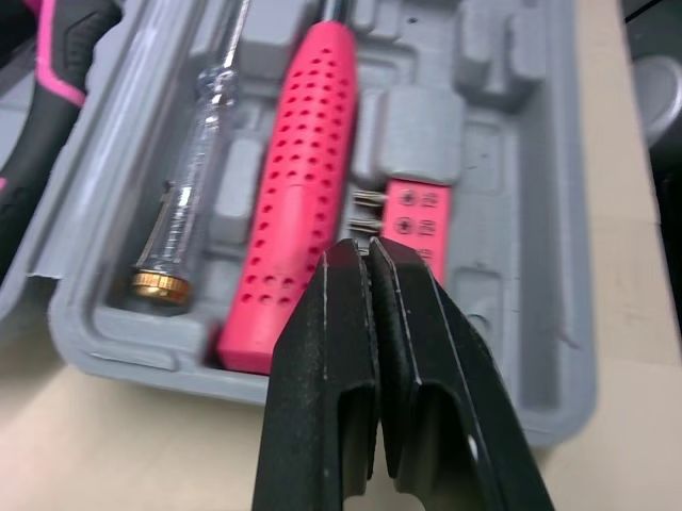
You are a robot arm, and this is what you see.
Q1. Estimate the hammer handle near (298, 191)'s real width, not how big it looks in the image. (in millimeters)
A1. Approximately 22 mm.

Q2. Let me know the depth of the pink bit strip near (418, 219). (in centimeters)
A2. Approximately 10.9 cm.

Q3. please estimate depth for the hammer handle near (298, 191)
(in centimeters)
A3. Approximately 10.8 cm.

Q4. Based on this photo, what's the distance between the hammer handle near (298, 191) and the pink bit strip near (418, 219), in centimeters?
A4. Approximately 3.2 cm.

